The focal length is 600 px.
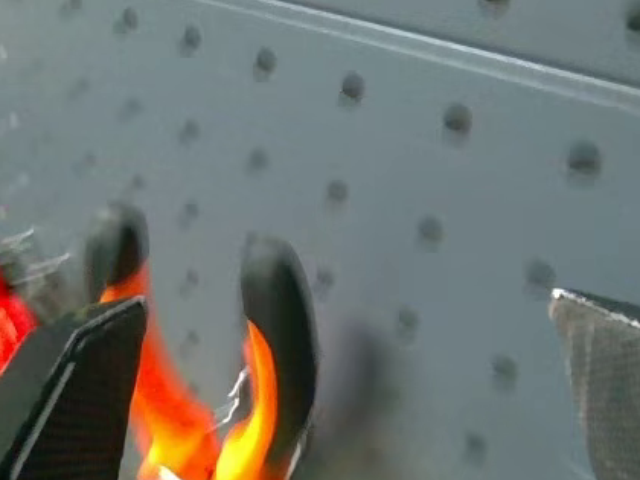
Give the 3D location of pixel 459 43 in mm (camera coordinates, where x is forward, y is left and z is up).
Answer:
(114, -26, 36)

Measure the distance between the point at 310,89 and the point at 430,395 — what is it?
77mm

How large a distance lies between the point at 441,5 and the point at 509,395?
0.082 meters

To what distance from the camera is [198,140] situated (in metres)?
0.154

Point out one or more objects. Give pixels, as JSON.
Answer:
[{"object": "pliers", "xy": [259, 424]}]

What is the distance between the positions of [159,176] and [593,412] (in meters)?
0.123

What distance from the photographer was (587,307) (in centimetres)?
9.3

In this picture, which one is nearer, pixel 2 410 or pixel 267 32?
pixel 2 410

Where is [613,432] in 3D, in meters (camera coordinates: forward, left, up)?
(0.084, -0.041, -0.027)

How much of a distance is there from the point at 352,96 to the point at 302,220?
32mm

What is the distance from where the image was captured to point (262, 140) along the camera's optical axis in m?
0.144

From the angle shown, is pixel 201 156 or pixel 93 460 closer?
pixel 93 460

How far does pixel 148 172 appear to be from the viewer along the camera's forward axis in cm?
16.9

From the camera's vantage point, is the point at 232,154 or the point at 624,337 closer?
the point at 624,337

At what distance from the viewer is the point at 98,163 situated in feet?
0.591

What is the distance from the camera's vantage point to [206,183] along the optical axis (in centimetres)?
15.8

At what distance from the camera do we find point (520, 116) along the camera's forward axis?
0.112 metres

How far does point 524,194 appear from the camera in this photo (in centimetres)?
11.6
